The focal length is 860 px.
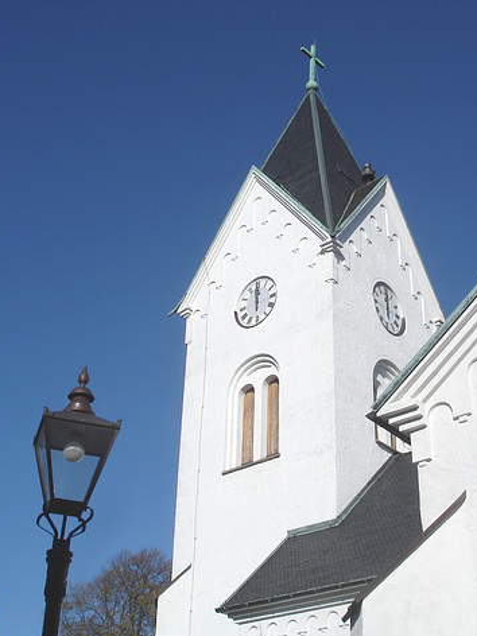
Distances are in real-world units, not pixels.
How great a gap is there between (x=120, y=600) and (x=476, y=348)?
1225 inches

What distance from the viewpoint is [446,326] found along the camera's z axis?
9.39 metres

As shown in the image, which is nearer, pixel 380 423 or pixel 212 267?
pixel 380 423

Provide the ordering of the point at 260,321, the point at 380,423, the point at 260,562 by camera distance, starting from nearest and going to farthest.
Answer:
the point at 380,423, the point at 260,562, the point at 260,321

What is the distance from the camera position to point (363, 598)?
8.53 metres

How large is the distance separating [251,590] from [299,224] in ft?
34.2

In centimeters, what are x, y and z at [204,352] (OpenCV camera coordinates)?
(-95, 95, 2382)

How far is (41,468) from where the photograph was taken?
6391mm

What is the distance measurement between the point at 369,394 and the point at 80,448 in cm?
1528

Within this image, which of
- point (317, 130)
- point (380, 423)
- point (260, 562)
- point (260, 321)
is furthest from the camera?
point (317, 130)

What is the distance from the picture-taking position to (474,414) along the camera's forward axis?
350 inches

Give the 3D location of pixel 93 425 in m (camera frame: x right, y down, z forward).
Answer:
(-1.05, 0.78, 6.28)

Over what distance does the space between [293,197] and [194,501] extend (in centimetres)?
904

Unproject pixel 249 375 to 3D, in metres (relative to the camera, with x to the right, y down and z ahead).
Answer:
(0.30, 1.50, 22.45)

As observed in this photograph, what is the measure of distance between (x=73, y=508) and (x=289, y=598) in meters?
10.3

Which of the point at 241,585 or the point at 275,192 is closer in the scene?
the point at 241,585

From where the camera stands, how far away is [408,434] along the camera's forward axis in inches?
375

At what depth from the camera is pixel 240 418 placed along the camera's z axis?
22158mm

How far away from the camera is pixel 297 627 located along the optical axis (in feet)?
50.6

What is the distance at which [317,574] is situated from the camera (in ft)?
51.9

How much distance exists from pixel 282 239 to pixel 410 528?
1025 cm

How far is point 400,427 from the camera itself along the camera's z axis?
948 cm

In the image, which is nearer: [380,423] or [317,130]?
[380,423]
